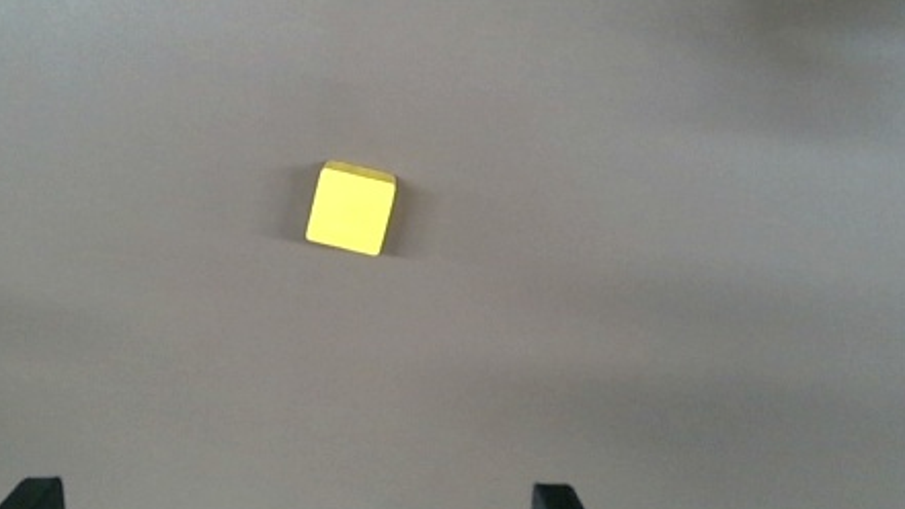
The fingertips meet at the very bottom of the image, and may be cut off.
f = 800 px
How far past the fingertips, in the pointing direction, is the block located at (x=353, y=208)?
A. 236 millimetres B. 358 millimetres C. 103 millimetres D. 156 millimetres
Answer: B
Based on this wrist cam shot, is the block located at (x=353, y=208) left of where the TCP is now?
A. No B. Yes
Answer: A
